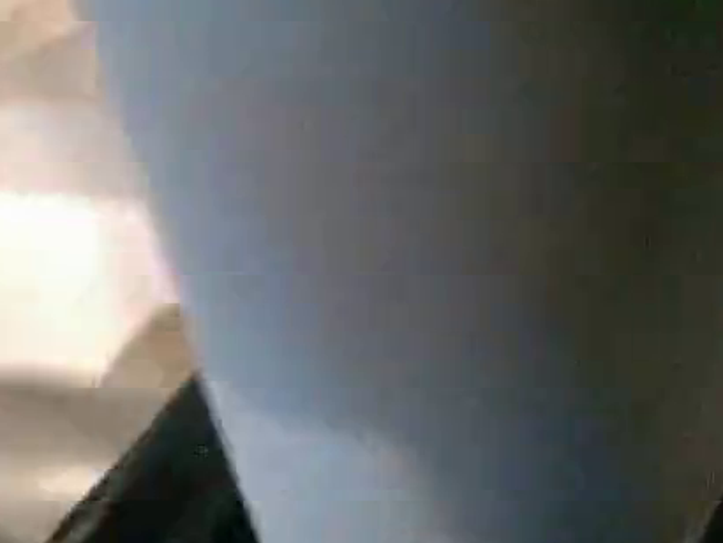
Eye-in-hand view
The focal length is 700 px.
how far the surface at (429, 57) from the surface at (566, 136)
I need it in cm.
0.9 centimetres
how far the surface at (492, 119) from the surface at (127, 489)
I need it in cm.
5.3 centimetres
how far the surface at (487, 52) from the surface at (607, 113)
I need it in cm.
0.8 centimetres
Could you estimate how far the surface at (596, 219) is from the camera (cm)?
4.2 centimetres
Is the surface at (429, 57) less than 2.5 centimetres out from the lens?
no
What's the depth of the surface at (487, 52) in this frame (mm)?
38 millimetres
